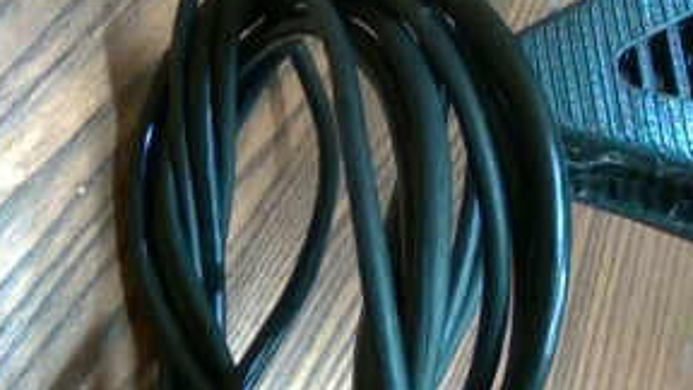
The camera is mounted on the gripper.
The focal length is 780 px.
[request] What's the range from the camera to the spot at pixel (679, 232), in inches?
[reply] 5.8
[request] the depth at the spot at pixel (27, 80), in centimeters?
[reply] 15.4
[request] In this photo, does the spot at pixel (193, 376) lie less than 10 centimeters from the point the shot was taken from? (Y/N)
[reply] N.
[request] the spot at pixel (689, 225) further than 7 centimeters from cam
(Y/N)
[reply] Y.
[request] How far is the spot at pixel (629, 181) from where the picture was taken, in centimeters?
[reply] 14.2
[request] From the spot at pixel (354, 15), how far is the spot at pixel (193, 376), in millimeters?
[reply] 86
